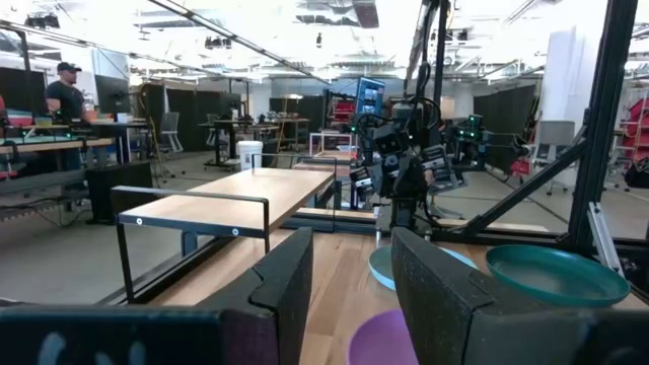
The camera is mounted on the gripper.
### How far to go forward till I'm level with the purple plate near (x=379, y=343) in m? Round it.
Approximately 0.20 metres

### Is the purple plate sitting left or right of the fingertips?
Right

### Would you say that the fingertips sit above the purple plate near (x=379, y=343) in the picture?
Yes

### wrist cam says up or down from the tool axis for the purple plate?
Down

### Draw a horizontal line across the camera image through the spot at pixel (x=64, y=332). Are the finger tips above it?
Yes

